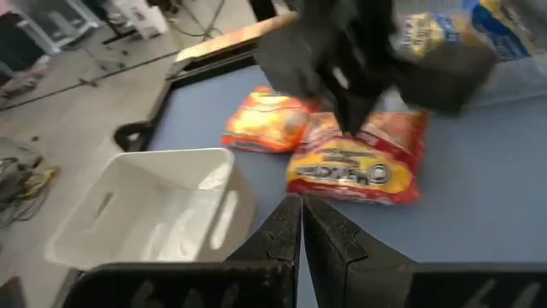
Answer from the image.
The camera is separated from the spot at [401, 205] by 269 millimetres.
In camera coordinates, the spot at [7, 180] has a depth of 2439 millimetres.
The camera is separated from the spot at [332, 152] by 287 millimetres.
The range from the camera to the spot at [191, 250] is 319 millimetres.
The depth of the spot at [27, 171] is 2404 millimetres.
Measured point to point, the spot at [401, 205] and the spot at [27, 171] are 3142 millimetres apart.
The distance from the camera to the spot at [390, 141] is 272 millimetres.
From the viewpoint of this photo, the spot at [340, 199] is 289 millimetres away.
